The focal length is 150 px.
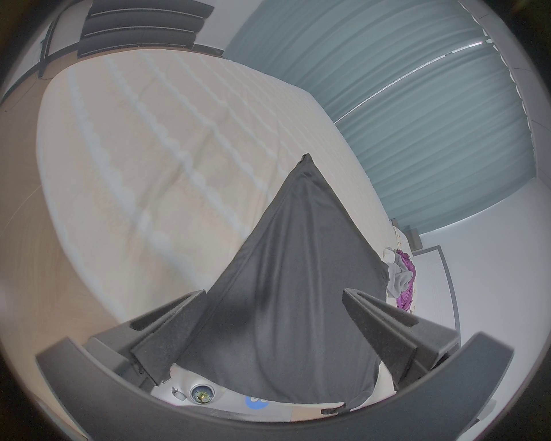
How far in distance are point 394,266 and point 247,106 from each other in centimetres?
80.1

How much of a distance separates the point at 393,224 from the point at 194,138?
208.0cm

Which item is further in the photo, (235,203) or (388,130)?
(388,130)

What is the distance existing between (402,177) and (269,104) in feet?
5.287

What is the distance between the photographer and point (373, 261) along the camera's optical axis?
44.8 centimetres

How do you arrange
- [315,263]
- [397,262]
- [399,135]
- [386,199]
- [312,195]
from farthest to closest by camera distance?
[386,199] → [399,135] → [397,262] → [312,195] → [315,263]

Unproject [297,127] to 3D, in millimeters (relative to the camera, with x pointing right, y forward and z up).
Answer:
(72, 426, 296)

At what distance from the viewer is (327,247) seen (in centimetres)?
27.9

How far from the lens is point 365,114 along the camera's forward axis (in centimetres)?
108.4

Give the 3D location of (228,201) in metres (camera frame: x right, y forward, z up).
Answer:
(-0.058, 0.180, 0.023)

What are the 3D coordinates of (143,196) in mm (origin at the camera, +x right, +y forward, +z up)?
(-128, 113, 23)

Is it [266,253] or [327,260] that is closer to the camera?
[266,253]

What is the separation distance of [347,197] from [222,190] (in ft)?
1.465

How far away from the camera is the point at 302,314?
18.6 cm

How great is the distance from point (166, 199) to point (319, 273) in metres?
0.240

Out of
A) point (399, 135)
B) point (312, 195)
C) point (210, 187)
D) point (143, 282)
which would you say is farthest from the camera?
point (399, 135)

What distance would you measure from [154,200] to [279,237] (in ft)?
0.511

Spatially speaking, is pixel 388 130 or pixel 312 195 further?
pixel 388 130

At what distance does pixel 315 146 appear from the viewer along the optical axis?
46.5 centimetres

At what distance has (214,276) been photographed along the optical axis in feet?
0.459

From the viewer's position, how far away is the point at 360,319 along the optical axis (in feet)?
0.213

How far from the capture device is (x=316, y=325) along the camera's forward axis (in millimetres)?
196

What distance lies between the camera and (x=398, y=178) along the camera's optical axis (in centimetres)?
126.2
